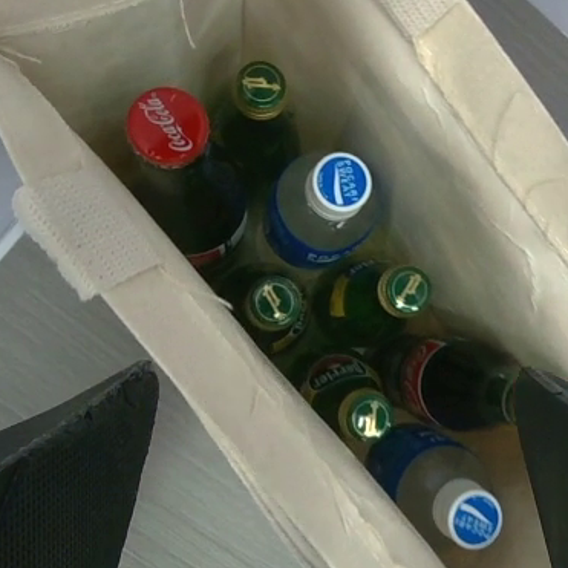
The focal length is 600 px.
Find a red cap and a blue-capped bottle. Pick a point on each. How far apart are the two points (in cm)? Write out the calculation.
Red cap: at (167, 127), depth ≈ 20.3 cm
Blue-capped bottle: at (320, 218), depth ≈ 31.4 cm
Difference in the image plane ≈ 4.8 cm
Depth difference = 31.4 − 20.3 = 11.1 cm
Total distance = √(difference in the image plane² + depth difference²) = √(4.8² + 11.1²) = 12.1 cm
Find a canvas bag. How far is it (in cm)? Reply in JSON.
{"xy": [365, 19], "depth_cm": 22.6}
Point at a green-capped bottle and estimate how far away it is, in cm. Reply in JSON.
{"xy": [365, 302], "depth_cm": 36.5}
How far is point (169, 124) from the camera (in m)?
0.20
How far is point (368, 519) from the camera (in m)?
0.22
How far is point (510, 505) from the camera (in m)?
0.34
